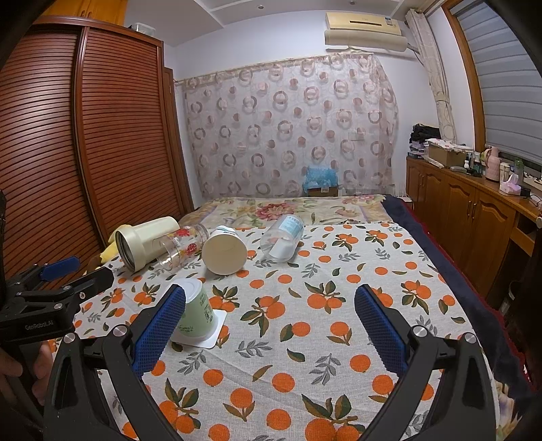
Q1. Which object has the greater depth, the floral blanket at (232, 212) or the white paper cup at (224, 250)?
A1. The floral blanket

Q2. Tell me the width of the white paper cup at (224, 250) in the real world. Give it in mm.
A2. 71 mm

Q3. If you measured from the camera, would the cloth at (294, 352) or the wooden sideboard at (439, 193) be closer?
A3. The cloth

